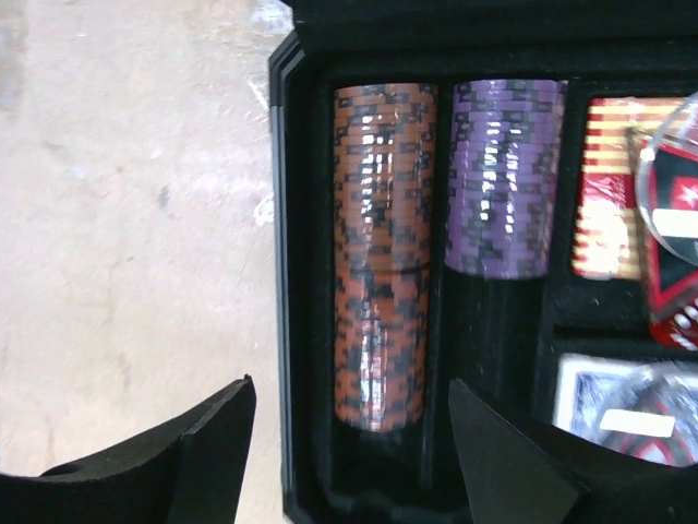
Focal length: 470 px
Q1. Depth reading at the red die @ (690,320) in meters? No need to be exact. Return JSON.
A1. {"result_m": 0.17}

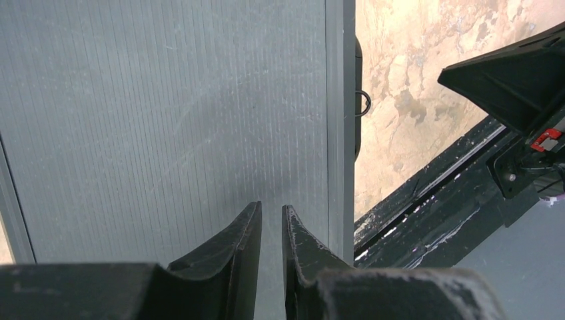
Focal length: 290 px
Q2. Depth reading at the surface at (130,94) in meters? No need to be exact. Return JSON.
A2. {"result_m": 0.15}

